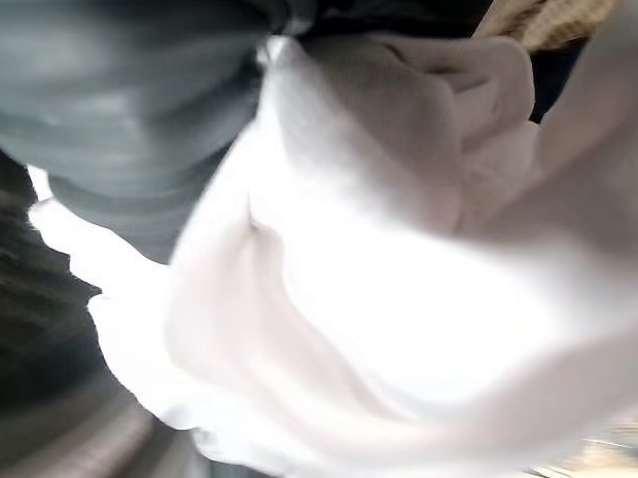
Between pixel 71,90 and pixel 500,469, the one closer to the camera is pixel 71,90.
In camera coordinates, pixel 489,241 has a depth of 77 mm.
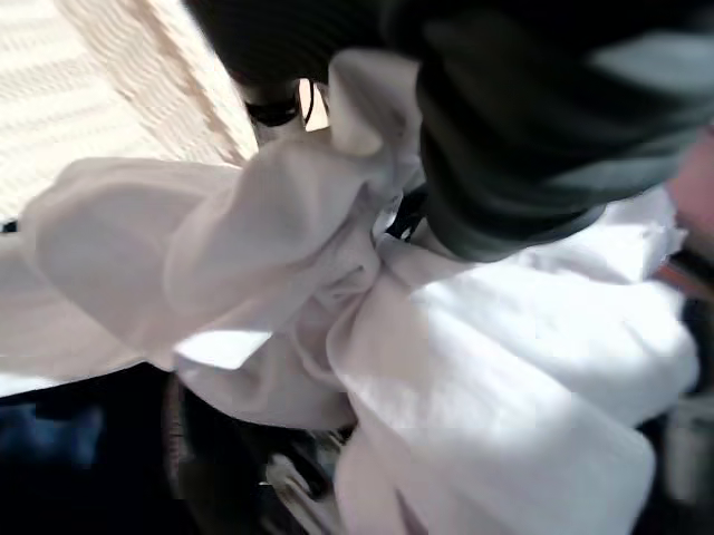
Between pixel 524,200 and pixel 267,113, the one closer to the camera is pixel 524,200.
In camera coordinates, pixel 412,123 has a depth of 84 mm.
